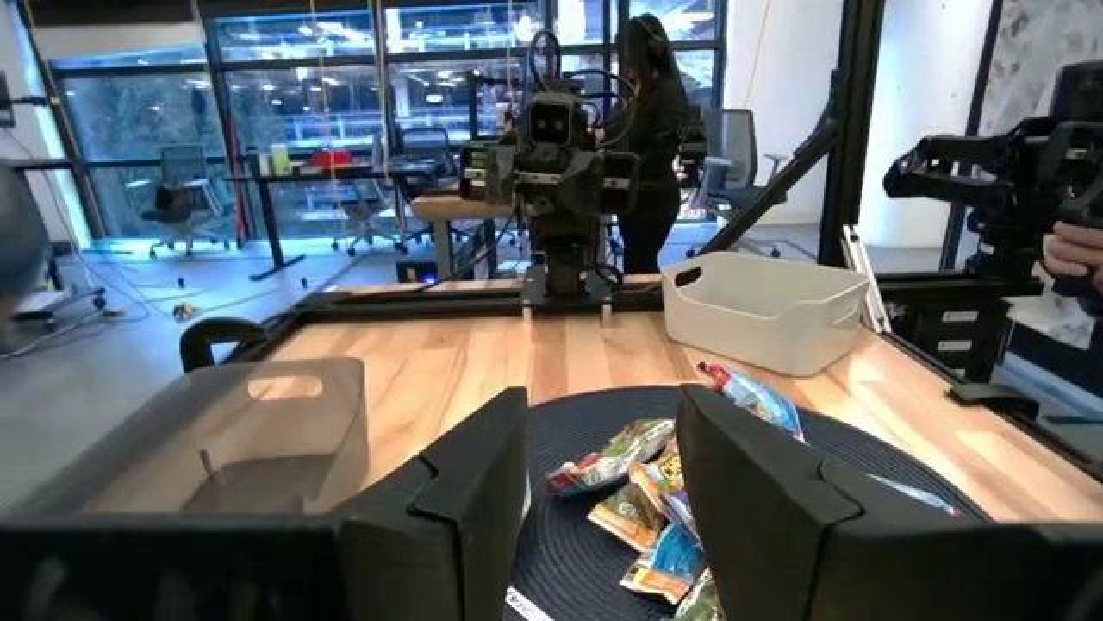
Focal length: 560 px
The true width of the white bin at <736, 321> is 20 cm.
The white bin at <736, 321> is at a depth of 58 cm.
